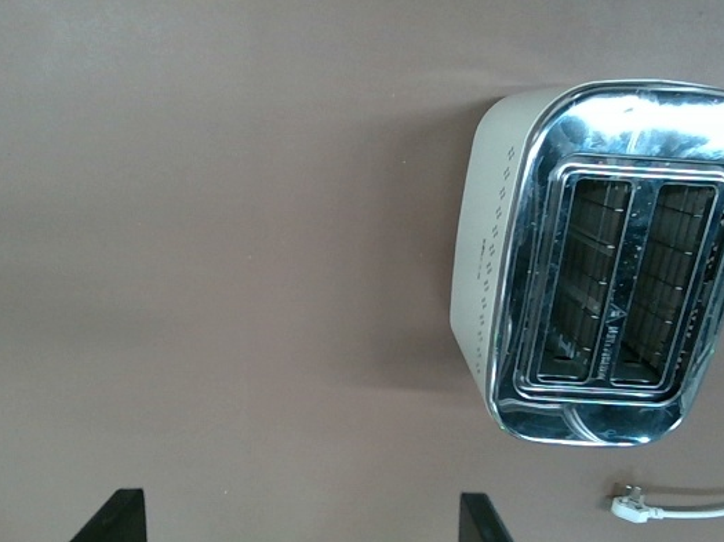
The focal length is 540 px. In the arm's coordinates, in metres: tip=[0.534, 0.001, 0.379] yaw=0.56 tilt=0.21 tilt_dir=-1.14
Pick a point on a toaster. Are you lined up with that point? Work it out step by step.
Toaster: pixel (610, 200)
Where the gripper would land: (337, 247)
Offset right in the picture ≈ 0.181 m
Offset up in the picture ≈ 0.065 m
Picture right, in the arm's axes = (cos(yaw), sin(yaw)) = (cos(0.56), sin(0.56)) = (0.847, 0.531)
Picture up, in the arm's axes = (-sin(yaw), cos(yaw)) = (-0.531, 0.847)
Move = offset right × picture right + offset up × picture up = 0.181 × (0.847, 0.531) + 0.065 × (-0.531, 0.847) = (0.119, 0.151) m
New position = tip + move = (0.534, 0.001) + (0.119, 0.151) = (0.653, 0.152) m
Distance to move = √(0.119² + 0.151²) = 0.192 m
Lined up (within 0.02 m)? 0.192 ≥ 0.02, so no
